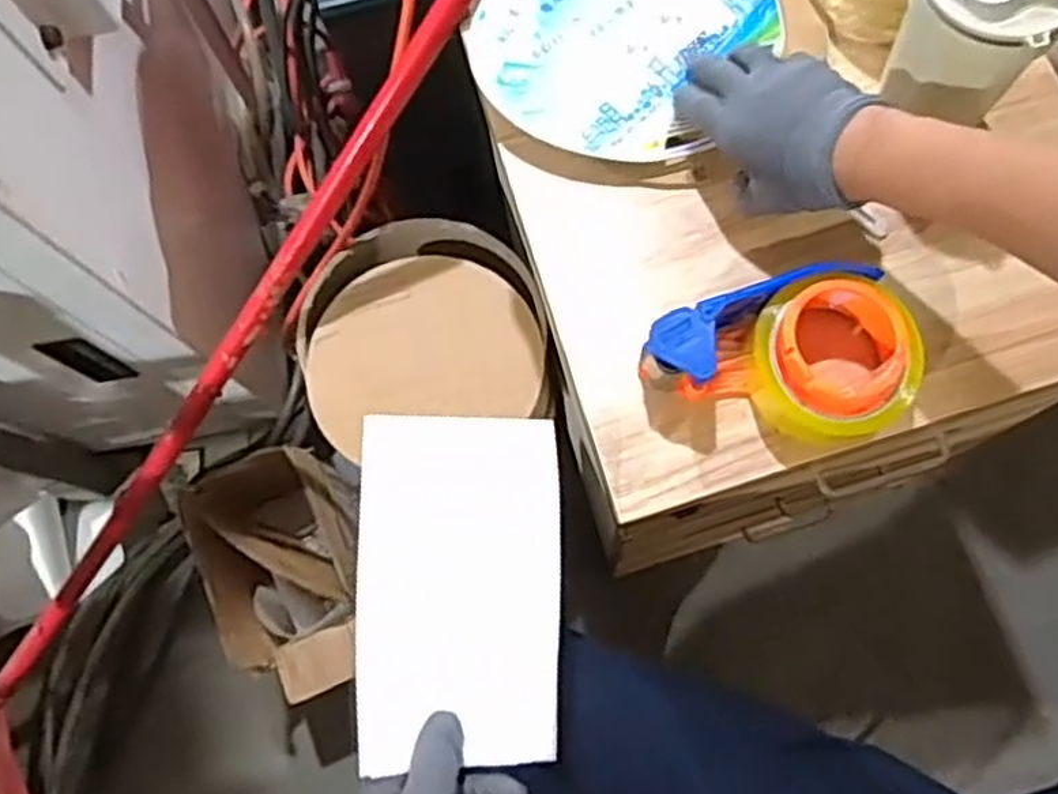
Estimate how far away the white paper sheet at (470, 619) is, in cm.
47.3
